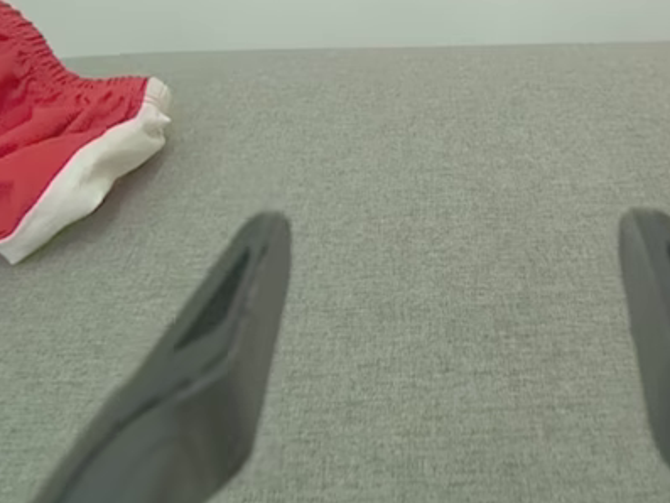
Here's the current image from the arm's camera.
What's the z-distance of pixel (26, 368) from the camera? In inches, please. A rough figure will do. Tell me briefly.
It's 11 in away.
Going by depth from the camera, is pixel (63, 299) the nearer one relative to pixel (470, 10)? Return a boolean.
True
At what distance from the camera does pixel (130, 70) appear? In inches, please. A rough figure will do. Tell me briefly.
It's about 19 in away.
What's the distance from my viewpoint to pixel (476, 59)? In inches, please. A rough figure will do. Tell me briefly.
That's 17 in.
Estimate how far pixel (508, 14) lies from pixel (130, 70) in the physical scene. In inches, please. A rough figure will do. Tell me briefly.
Close to 12 in.
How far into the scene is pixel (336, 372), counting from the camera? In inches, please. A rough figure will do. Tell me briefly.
Roughly 10 in.
